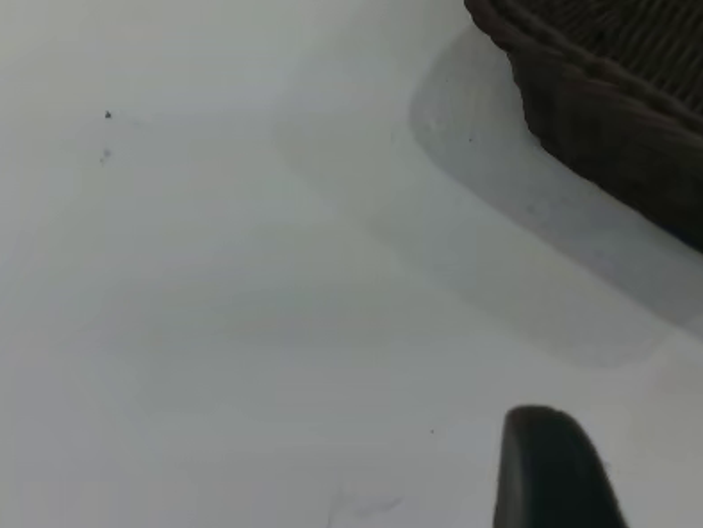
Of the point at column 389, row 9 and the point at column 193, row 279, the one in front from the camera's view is the point at column 193, row 279.
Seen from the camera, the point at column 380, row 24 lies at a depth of 52.3 cm.
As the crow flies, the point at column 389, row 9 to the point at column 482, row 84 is 6.0 cm.
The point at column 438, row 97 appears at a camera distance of 50.5 cm.
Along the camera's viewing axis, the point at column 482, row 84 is 50.9 cm out.
